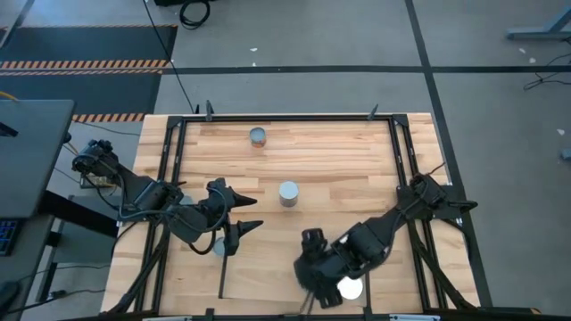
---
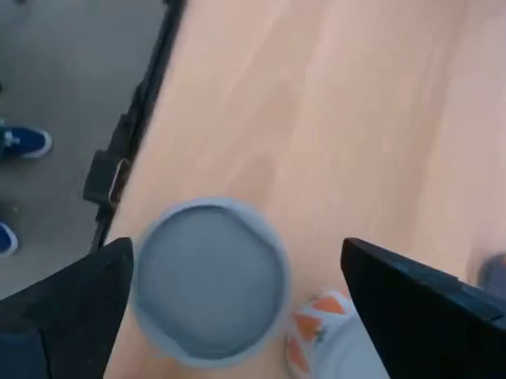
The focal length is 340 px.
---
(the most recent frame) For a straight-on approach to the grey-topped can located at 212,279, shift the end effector 0 inches to the left and 1 inch down.
